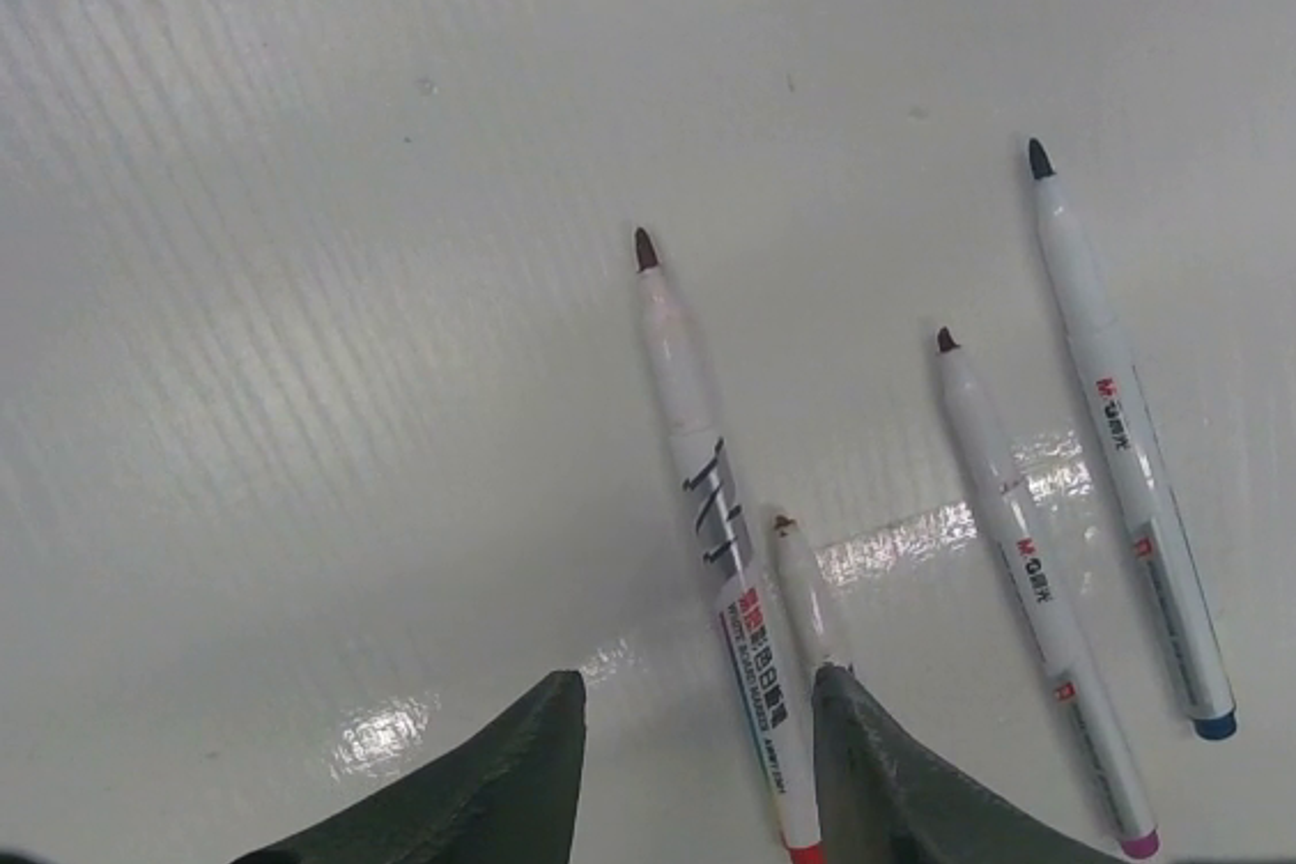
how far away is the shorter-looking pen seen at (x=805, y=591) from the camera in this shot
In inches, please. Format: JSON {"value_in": 7.0}
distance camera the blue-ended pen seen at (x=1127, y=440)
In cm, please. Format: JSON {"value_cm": 17.4}
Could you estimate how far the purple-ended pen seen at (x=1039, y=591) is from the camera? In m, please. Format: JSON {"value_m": 0.181}
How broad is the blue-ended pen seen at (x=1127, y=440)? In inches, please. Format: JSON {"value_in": 0.4}
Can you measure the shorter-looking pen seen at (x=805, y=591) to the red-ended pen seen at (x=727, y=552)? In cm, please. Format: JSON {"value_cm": 1.8}
